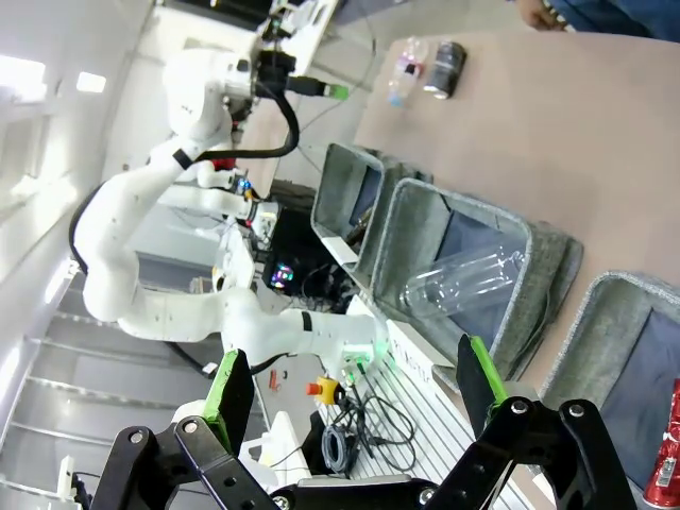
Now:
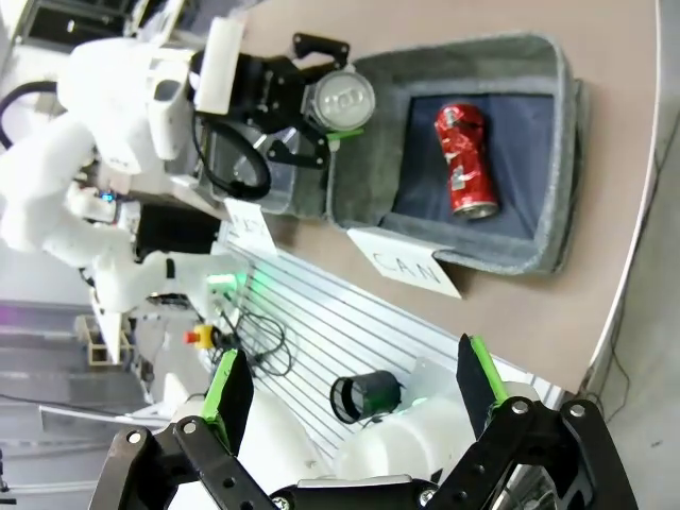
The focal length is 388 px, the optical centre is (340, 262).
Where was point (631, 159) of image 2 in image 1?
out of view
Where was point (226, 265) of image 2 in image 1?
[365, 332]
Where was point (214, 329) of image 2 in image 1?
[338, 388]
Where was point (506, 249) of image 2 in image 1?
out of view
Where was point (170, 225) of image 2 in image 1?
[307, 232]
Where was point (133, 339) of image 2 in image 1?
hidden
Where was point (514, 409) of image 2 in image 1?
on the gripper
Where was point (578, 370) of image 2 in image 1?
out of view
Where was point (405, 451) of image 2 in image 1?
out of view
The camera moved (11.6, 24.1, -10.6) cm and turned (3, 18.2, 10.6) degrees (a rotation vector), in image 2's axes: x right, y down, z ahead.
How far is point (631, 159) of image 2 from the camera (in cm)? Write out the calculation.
Same point in image 1: out of view, so can't triangulate
Estimated depth ≈ 30.3 cm
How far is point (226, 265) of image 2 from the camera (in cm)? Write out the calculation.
Same point in image 1: (365, 332)
Lens distortion: small
With the camera's turn undone = (365, 332) rotated by (-3, -18.2, -10.6) degrees = (255, 361)
Shift in y = 361 − 265 = 96 px
Pixels from centre = 361 − 262 = 99 px
Depth = (focal length × move down − pixels from centre × move ahead) / shift = (388 × 24.1 − 99 × (-10.6)) / 96 = (9350.8 − (-1049.4)) / 96 = 10400.2 / 96 = 108.3 cm
